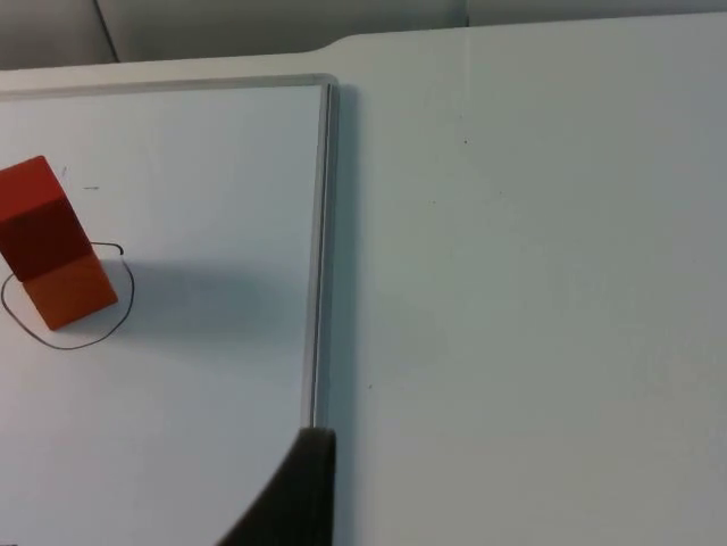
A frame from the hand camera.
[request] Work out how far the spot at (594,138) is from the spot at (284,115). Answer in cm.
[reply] 27.4 centimeters
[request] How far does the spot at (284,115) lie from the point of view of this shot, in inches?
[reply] 25.1 inches
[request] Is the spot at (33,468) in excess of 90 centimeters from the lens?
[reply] no
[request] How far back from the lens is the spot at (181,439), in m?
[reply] 0.427 meters
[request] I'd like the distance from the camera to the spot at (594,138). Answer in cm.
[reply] 59.1 centimeters
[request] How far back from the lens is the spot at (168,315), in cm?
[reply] 49.0 centimeters
